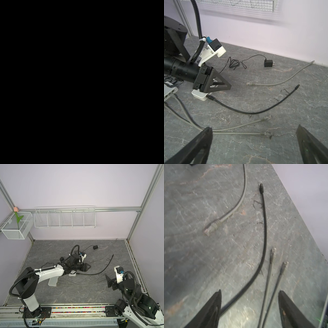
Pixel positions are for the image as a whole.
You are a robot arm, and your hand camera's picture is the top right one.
- Approach-axis distance from fingertips to the small white switch box near x=199, y=95, please. No need to be exact.
- 270 mm.
- Looking at the image, how far left or right of the fingertips is the small white switch box near x=199, y=95? No need to be exact.
- Left by 238 mm.
